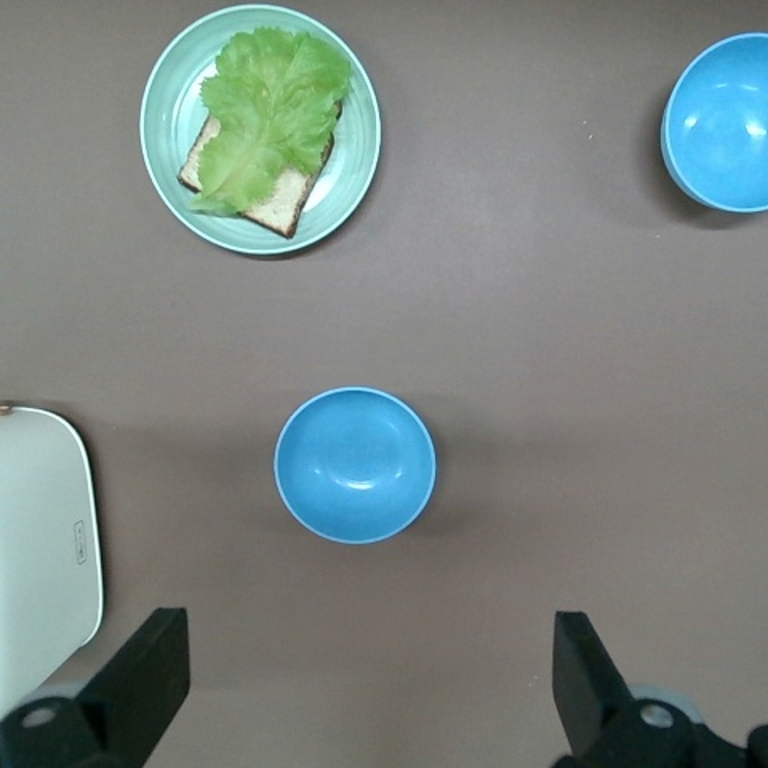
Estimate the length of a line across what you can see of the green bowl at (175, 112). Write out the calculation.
Physical span ~ 20.0 cm
Opposite edges: (172, 42), (347, 217)
Span in pixels = sqrt((347 - 172)**2 + (217 - 42)**2) = 247 px
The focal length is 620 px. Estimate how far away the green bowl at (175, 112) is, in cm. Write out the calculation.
Distance = focal length * physical span / span in pixels = 620 * 20.0 / 247 = 50.2 cm
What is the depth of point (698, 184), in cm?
51.5
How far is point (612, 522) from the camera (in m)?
0.57
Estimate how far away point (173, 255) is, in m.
0.54
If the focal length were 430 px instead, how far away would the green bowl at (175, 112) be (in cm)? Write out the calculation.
Distance = focal length * physical span / span in pixels = 430 * 20.0 / 247 = 34.8 cm
